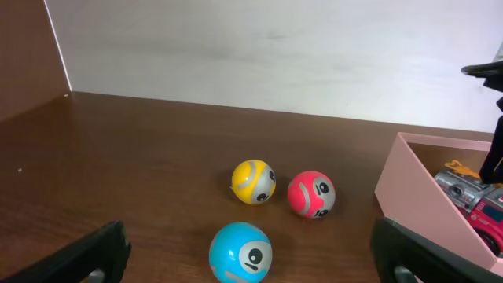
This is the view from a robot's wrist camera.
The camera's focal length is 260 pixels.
A robot reported the blue ball @ (240, 248) as the more distant object compared with the yellow ball @ (254, 177). Was that report accurate? Answer: no
If you ran a tape measure from the lens to each object, which of the yellow ball @ (254, 177) or the blue ball @ (240, 248) would give the larger reading? Answer: the yellow ball
